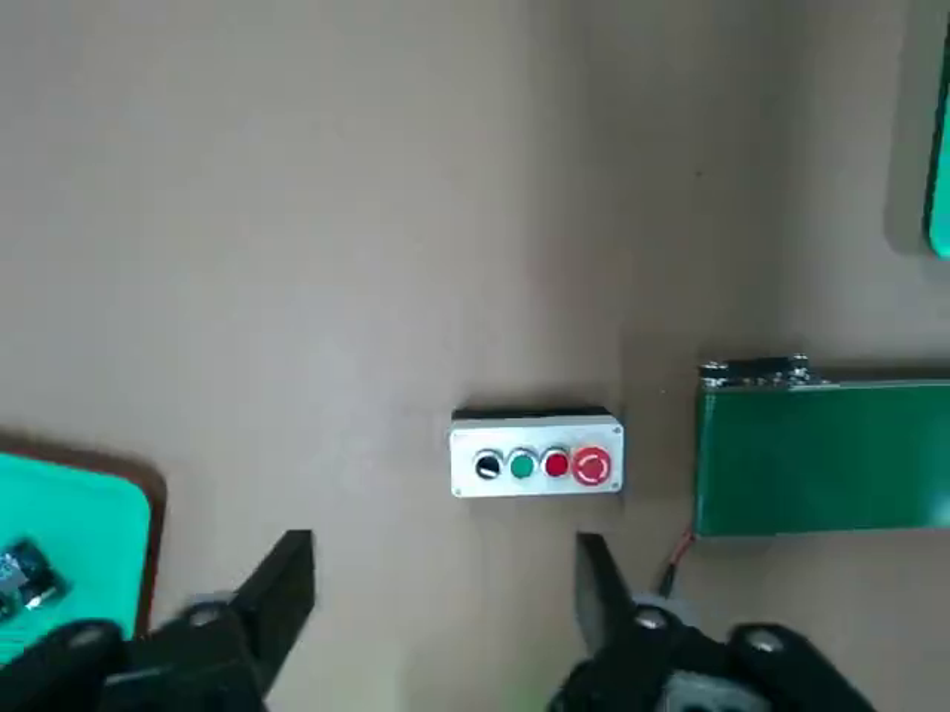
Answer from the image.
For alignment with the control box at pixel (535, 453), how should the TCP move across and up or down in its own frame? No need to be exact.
0.06 m right and 0.09 m down.
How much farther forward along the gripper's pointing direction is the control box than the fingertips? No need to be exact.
0.40 m.
